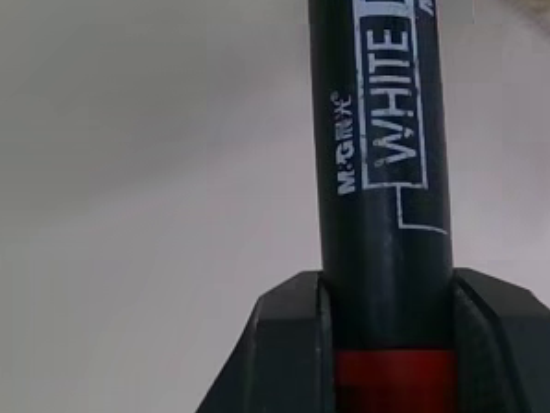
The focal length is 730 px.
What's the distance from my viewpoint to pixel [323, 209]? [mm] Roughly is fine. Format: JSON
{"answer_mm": 91}

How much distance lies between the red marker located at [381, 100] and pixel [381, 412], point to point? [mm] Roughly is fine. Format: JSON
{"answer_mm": 37}

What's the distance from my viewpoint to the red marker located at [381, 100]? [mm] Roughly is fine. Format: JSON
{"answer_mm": 89}

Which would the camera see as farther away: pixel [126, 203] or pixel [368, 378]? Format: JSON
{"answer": "pixel [126, 203]"}

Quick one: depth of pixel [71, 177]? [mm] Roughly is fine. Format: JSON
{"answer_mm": 164}

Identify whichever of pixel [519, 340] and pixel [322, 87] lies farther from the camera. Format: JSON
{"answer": "pixel [322, 87]"}

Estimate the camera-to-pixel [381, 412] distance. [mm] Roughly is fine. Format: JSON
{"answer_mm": 82}

